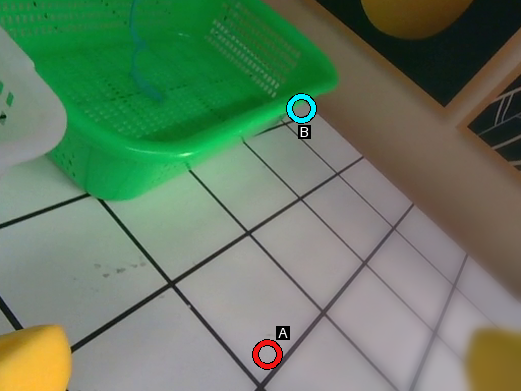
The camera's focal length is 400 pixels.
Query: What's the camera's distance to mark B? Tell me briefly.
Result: It's 0.611 metres away.
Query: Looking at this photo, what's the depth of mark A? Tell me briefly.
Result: Mark A sits about 0.306 metres away.
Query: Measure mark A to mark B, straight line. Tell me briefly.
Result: About 0.401 metres.
